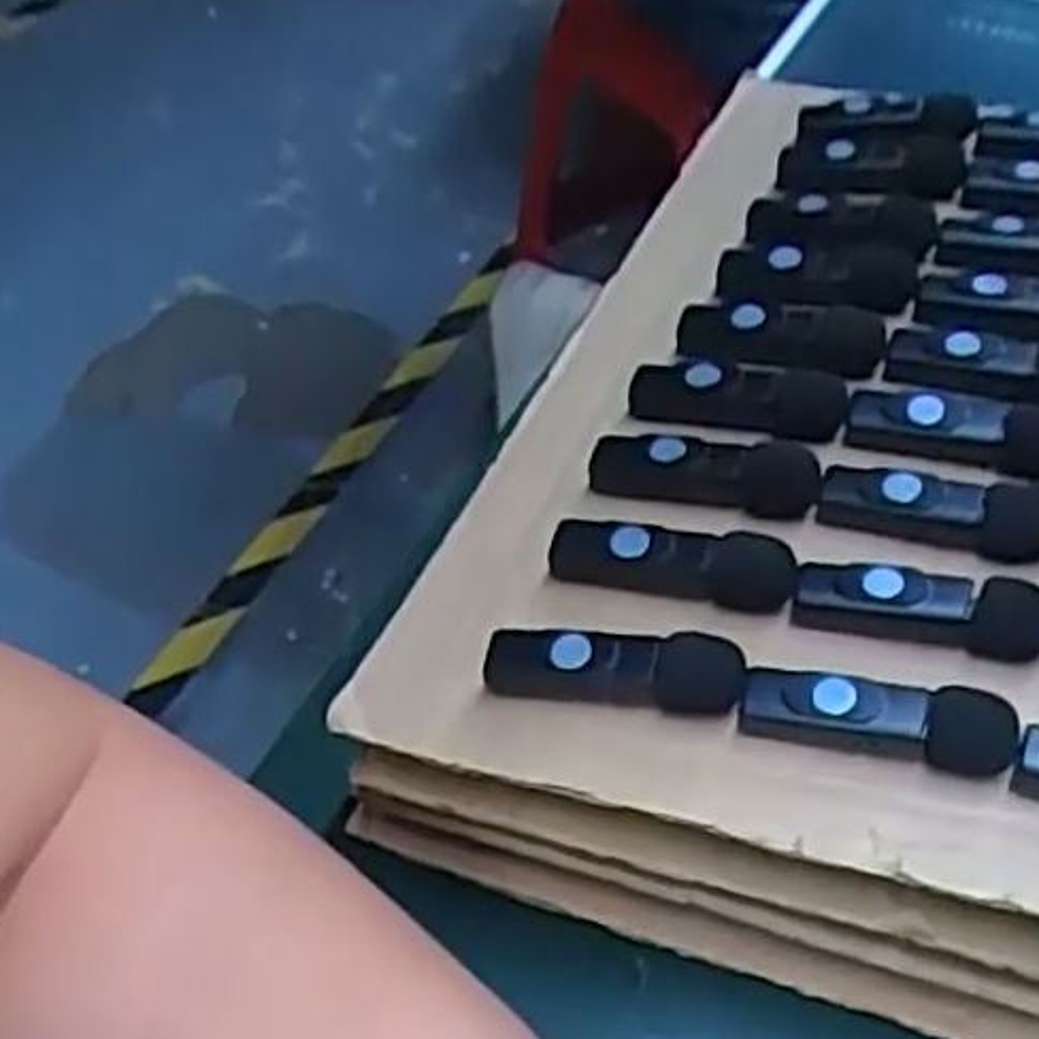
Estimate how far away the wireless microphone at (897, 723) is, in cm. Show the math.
Opposite edges: (745, 689), (1020, 744)
Physical size across the line of sight ~ 6.6 cm
Size in the image = sqrt((1020 - 745)**2 + (744 - 689)**2) = 280 px
Focal length ~ 1370 px
Depth = focal length * physical size / size in the image = 1370 * 6.6 / 280 = 32.3 cm
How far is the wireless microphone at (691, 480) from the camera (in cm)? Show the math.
Opposite edges: (589, 465), (822, 484)
Physical size across the line of sight ~ 6.6 cm
Size in the image = sqrt((822 - 589)**2 + (484 - 465)**2) = 234 px
Depth = focal length * physical size / size in the image = 1370 * 6.6 / 234 = 38.6 cm
